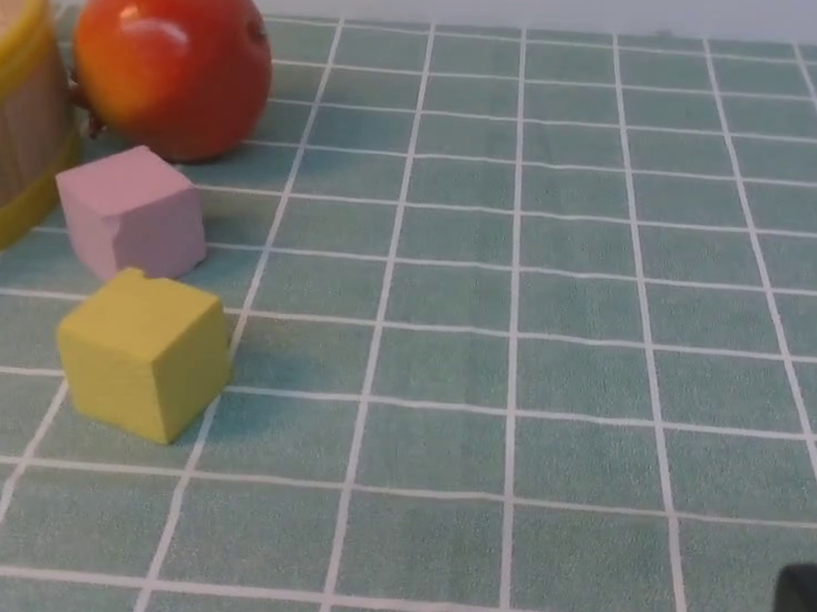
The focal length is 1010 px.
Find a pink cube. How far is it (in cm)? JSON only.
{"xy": [128, 196], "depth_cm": 34.9}
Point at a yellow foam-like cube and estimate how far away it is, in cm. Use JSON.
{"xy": [143, 339], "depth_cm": 29.4}
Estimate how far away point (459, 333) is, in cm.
35.8
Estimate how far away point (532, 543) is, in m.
0.290
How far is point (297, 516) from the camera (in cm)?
29.3
